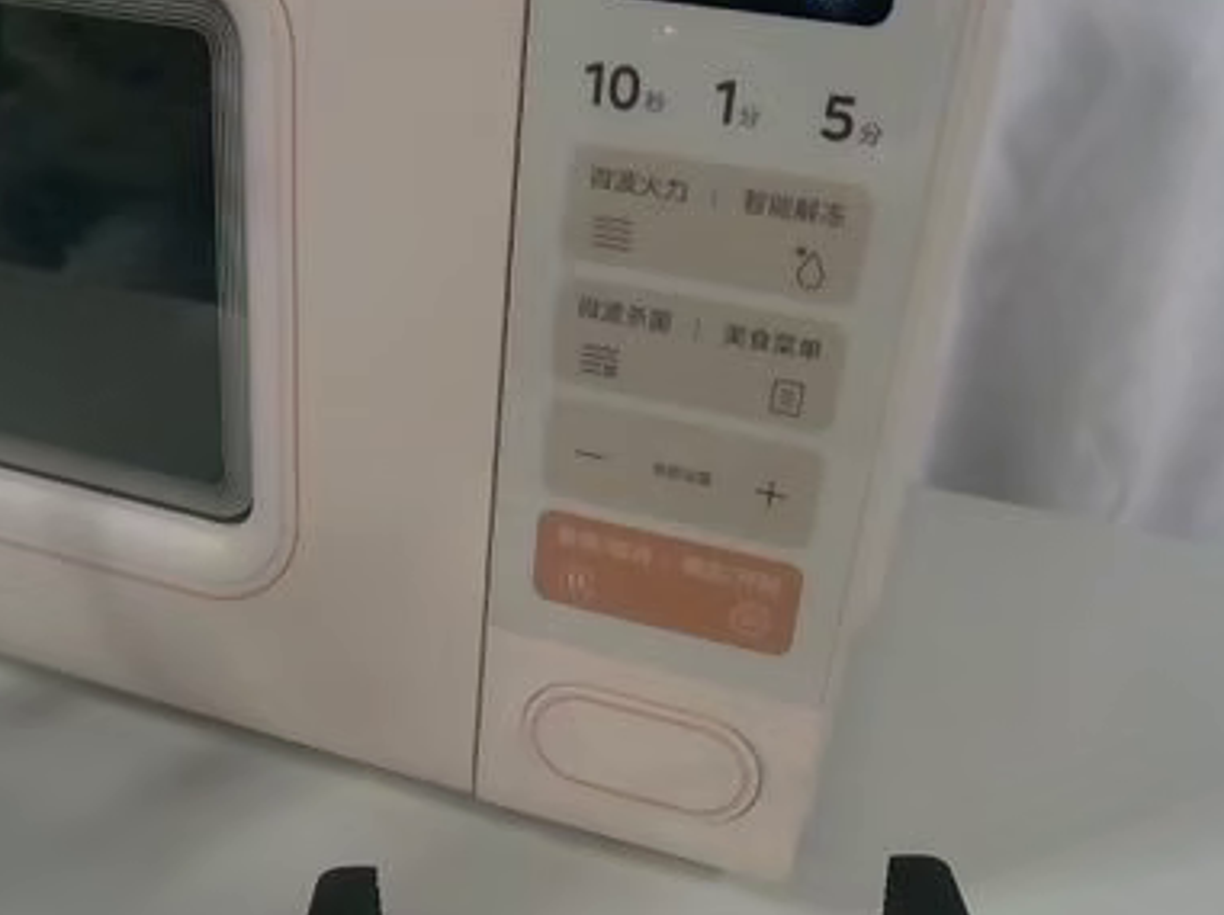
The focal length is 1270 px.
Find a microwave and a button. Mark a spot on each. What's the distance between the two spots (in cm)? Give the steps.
Microwave: pixel (271, 216), depth ≈ 26.9 cm
Button: pixel (608, 743), depth ≈ 29.5 cm
Difference in the image plane ≈ 13.8 cm
Depth difference = 29.5 - 26.9 = 2.6 cm
Distance = sqrt(difference in the image plane^2 + depth difference^2) = sqrt(13.8^2 + 2.6^2) = 14.0 cm
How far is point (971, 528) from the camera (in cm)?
50.0
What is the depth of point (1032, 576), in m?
0.470
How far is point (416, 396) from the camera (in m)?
0.274
